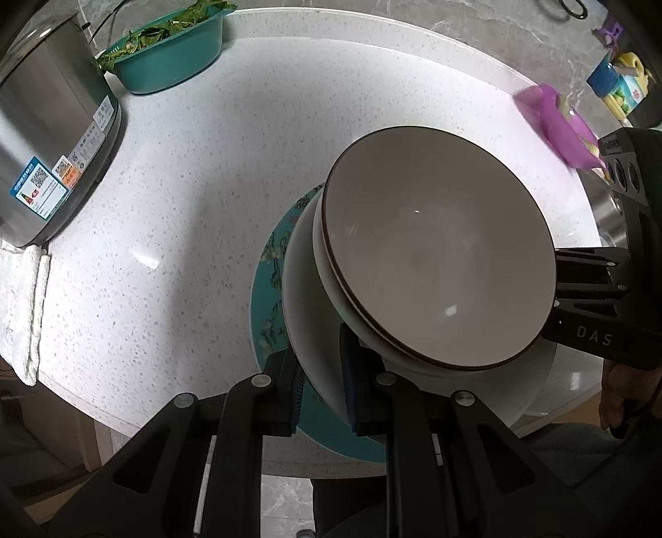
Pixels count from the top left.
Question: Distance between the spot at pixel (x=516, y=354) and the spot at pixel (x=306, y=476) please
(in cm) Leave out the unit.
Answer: 16.3

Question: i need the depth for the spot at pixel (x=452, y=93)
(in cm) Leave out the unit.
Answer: 29.2

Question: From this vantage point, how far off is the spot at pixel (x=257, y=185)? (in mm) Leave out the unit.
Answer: 205

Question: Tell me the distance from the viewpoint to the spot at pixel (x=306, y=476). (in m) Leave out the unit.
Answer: 0.142

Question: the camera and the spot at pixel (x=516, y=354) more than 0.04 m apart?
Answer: Yes.

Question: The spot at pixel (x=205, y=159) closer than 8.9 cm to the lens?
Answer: No.

